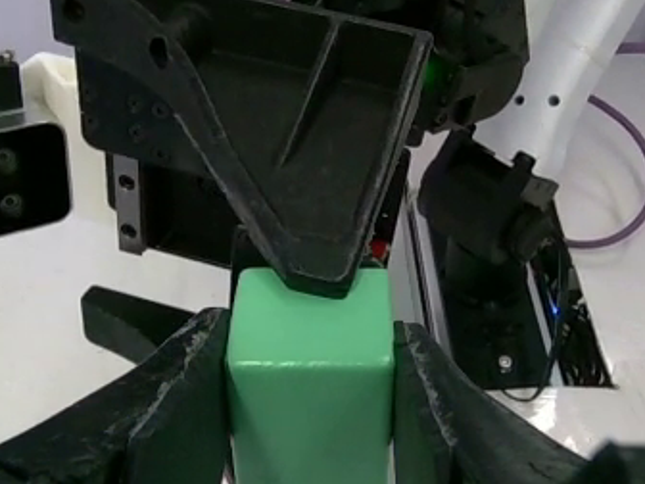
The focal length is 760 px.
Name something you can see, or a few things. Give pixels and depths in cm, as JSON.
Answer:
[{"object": "green block", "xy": [310, 458], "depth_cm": 14.2}]

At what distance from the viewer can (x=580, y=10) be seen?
45.3 centimetres

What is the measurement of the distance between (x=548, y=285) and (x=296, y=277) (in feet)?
1.64

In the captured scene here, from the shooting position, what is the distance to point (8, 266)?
25.94 inches

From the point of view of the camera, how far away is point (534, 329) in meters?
0.57

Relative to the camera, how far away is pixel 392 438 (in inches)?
5.35

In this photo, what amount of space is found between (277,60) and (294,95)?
0.01 m

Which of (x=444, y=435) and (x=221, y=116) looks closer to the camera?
(x=444, y=435)

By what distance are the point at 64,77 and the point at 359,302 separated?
163mm

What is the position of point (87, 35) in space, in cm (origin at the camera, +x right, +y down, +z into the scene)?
(-6.3, -5.5, 20.3)

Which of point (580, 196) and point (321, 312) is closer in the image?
point (321, 312)

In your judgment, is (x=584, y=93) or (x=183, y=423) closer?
(x=183, y=423)

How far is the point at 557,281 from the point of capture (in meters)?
0.61

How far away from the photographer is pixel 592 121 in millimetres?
738

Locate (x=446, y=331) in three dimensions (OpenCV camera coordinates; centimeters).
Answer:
(9.5, 6.9, 57.6)

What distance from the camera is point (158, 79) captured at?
0.626 ft

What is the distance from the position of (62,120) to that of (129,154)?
0.132 feet

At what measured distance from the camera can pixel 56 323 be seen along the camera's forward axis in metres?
0.62
